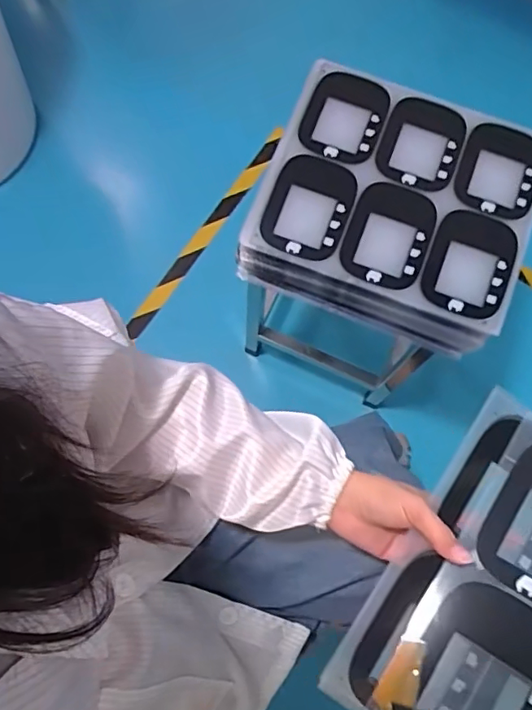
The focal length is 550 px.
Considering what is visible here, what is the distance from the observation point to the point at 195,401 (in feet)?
1.461

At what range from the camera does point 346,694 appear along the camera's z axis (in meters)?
0.397

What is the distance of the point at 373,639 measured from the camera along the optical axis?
0.412 m

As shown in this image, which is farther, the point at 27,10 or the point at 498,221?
the point at 27,10

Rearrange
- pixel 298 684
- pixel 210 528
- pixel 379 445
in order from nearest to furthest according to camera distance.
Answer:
pixel 210 528 → pixel 379 445 → pixel 298 684

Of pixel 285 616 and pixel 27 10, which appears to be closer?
pixel 285 616

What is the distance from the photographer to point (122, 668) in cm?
42.0

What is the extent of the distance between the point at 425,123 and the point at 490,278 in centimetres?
21.4

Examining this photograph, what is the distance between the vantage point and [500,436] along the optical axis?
18.15 inches

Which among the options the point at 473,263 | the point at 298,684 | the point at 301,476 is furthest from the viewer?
the point at 298,684

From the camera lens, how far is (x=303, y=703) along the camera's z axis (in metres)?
0.969

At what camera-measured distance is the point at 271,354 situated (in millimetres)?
1167

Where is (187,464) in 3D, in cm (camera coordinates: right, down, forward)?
(-6.3, 8.9, 43.9)

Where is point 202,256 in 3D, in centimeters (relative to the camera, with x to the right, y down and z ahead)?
(-14.6, -22.1, 127.7)

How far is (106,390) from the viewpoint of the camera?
1.156 ft

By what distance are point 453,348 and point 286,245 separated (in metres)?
0.250

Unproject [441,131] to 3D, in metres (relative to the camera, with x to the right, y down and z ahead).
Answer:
(0.218, -0.276, 0.713)

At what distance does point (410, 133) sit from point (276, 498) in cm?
50.7

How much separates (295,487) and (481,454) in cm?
15.9

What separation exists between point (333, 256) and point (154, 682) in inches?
18.89

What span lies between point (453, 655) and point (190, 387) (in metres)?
0.292

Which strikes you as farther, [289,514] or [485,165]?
[485,165]

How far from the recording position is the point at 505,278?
663 mm
